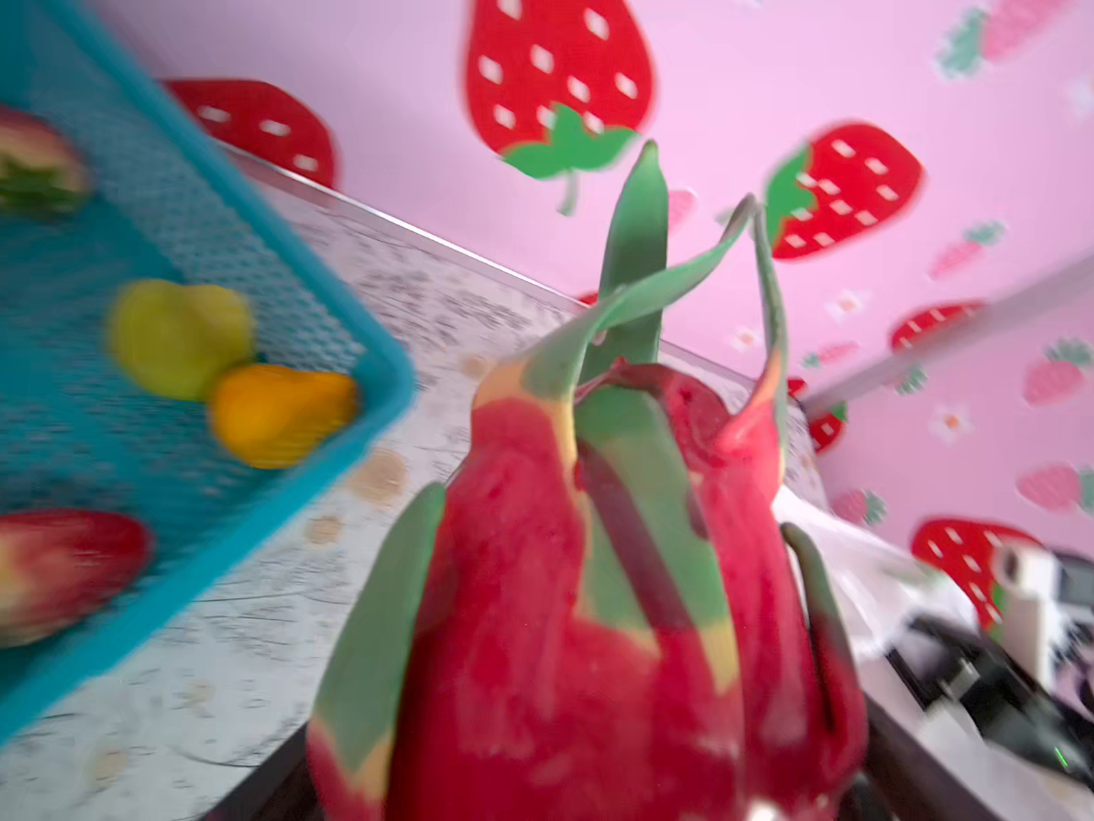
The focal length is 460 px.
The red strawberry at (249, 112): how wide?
approx. 6.7 centimeters
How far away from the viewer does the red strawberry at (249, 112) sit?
approx. 39.5 centimeters
